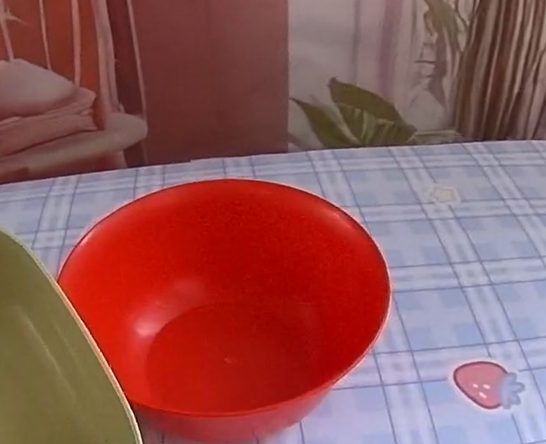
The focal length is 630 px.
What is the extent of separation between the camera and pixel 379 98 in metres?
0.505

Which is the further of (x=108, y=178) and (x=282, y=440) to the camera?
(x=108, y=178)

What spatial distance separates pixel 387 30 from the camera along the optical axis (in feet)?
1.537

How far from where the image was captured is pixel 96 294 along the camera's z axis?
23.7 cm

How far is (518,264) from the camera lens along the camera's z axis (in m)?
0.307

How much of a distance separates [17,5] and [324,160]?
0.237 meters

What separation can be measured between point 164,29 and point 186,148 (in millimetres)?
106

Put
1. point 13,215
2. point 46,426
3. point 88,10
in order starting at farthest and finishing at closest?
point 88,10
point 13,215
point 46,426

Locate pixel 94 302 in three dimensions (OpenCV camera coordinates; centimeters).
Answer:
(-6.7, 3.0, 23.4)

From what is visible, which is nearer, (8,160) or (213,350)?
(213,350)

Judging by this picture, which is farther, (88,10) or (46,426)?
(88,10)

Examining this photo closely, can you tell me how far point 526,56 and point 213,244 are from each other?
14.16 inches

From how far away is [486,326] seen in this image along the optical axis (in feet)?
0.901

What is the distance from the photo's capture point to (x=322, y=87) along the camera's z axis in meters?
0.492

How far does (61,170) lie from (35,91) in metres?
0.072

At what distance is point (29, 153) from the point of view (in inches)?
18.73

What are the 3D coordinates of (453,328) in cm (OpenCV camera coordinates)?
(8.2, 4.5, 27.3)

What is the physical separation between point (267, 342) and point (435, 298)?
0.084 m

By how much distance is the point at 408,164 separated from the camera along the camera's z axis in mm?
382

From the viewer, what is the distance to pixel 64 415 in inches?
6.21

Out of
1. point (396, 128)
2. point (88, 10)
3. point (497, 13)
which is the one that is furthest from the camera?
point (396, 128)

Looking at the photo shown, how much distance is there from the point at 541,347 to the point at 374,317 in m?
0.104

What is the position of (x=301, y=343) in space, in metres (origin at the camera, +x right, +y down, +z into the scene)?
(0.012, 0.049, 0.256)
